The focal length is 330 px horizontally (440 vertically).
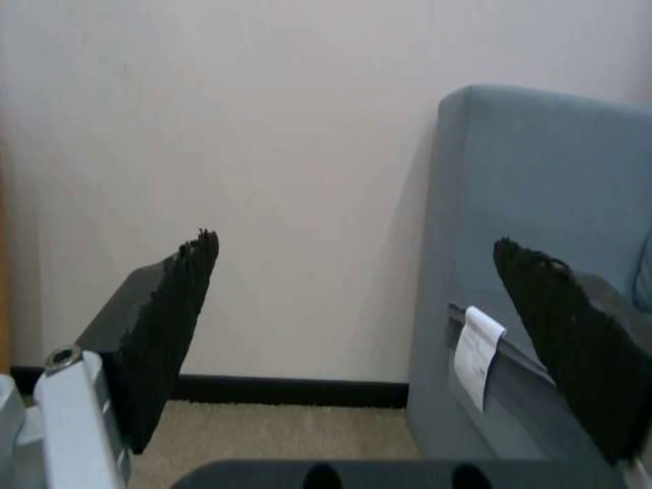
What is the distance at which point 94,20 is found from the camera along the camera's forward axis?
64.3 cm

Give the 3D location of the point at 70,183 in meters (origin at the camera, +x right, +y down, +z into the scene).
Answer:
(-0.527, -0.096, 0.671)

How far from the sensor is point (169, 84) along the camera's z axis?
26.49 inches

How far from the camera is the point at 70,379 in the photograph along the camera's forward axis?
0.062 m

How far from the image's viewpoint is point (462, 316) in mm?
508

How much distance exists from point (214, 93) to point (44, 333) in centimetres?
53.0

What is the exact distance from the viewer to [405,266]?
0.782m

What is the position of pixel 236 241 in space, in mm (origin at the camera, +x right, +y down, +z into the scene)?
(-199, -7, 728)

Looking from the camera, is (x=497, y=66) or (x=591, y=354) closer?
(x=591, y=354)

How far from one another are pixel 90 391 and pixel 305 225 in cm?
68.3

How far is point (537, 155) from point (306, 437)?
624mm

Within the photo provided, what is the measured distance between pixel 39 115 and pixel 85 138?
0.087m

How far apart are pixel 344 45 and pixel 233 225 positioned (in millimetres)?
376

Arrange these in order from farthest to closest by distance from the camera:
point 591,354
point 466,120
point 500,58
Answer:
point 500,58, point 466,120, point 591,354

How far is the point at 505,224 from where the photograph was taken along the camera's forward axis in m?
0.608

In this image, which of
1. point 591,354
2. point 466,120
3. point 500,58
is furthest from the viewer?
point 500,58

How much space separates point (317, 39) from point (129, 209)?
48.0 centimetres

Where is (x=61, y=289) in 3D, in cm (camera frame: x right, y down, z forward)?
(-56.2, 7.0, 69.3)

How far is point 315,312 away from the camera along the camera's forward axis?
77.1cm

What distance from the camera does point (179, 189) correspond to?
0.699 meters

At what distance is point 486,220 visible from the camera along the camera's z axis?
606 mm

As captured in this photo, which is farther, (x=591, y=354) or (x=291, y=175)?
(x=291, y=175)

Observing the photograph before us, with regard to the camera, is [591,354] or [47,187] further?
[47,187]
